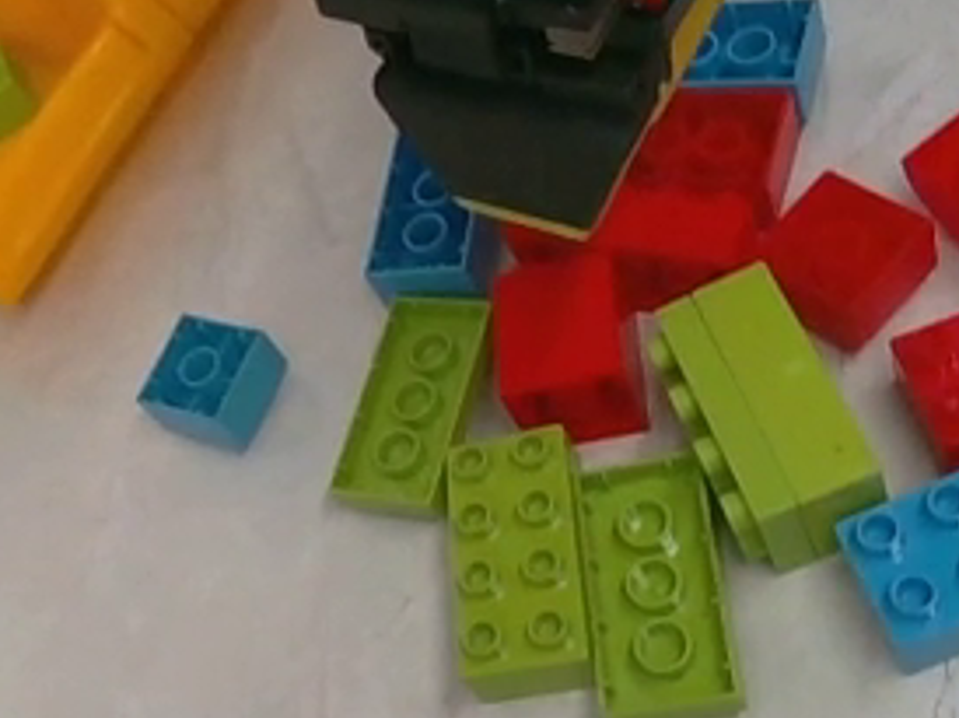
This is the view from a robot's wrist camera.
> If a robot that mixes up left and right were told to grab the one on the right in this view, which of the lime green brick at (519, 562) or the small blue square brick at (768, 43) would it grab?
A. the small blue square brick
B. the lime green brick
B.
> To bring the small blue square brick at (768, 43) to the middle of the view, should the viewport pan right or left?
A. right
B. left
A.
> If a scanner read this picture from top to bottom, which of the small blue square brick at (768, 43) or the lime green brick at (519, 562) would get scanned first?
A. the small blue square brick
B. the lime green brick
A.
